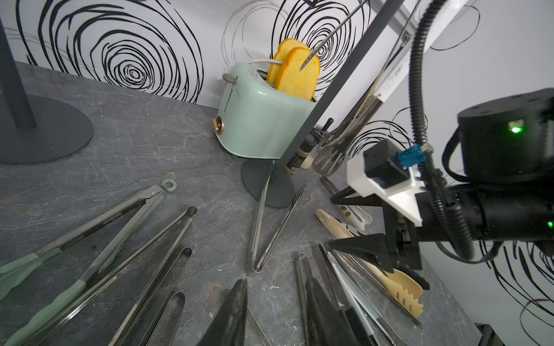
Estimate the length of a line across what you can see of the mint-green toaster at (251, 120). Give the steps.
Real size ≈ 15.4 cm
Opposite edges: (231, 153), (273, 87)
Size in the image = √((273 − 231)² + (153 − 87)²) = 78 px
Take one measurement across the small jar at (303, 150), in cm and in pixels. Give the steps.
Real size ≈ 10.9 cm
Opposite edges: (287, 172), (313, 137)
Size in the image = √((313 − 287)² + (172 − 137)²) = 44 px
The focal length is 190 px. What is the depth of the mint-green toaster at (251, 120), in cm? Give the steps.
Distance from the camera = focal length × real size ÷ size in the image = 190 × 15.4 ÷ 78 = 37.5 cm
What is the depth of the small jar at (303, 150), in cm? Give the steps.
Distance from the camera = focal length × real size ÷ size in the image = 190 × 10.9 ÷ 44 = 47.1 cm
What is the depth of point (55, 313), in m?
0.173
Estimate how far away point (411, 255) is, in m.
0.202
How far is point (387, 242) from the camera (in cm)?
20.4
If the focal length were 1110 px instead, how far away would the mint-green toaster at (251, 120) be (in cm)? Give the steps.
Distance from the camera = focal length × real size ÷ size in the image = 1110 × 15.4 ÷ 78 = 219.2 cm
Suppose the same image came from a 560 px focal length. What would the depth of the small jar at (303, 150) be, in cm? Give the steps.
Distance from the camera = focal length × real size ÷ size in the image = 560 × 10.9 ÷ 44 = 138.7 cm
